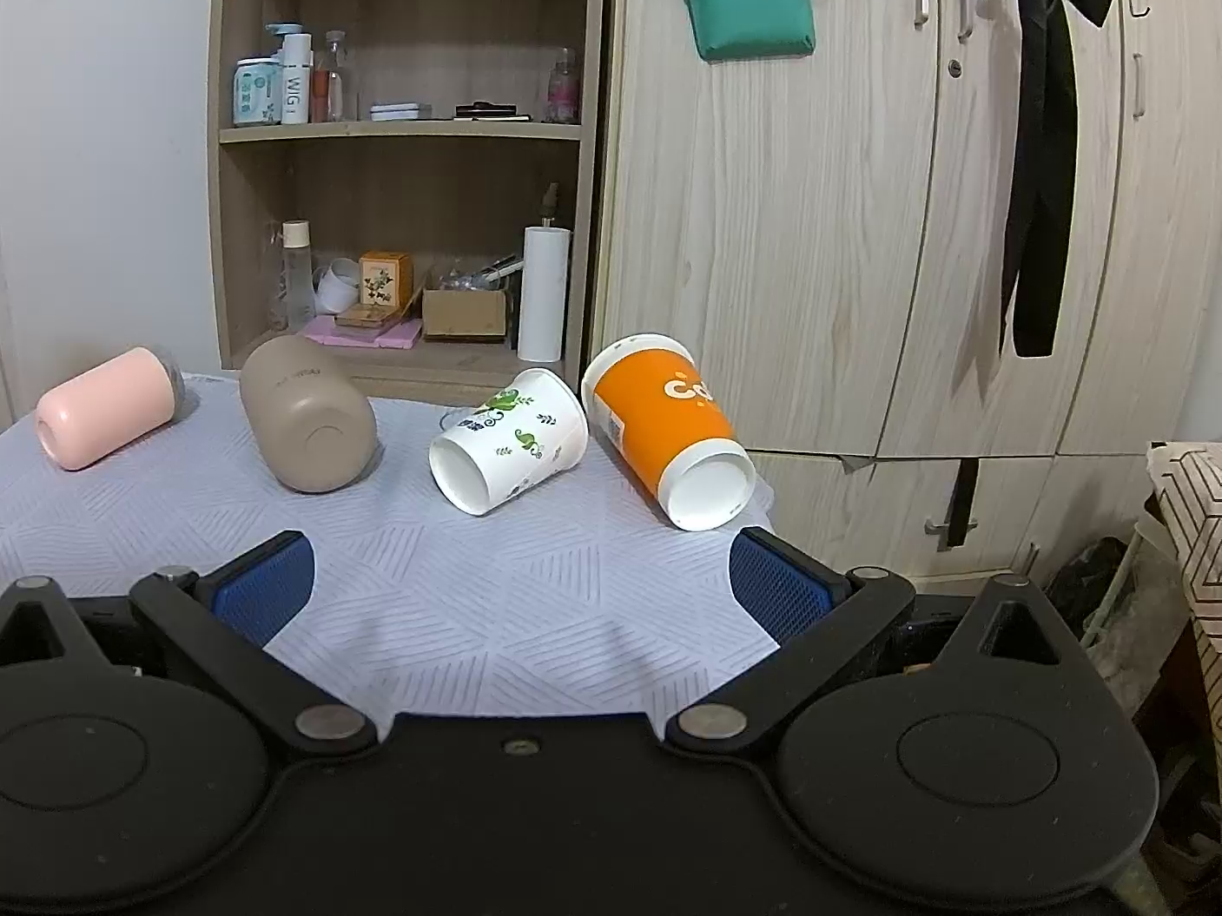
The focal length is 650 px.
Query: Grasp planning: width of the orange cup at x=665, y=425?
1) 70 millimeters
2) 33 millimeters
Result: 1) 70 millimeters
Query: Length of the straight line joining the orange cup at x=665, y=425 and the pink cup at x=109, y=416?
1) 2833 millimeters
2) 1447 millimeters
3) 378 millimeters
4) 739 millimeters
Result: 3) 378 millimeters
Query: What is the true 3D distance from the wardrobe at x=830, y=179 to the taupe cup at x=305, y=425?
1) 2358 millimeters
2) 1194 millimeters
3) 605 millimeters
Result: 3) 605 millimeters
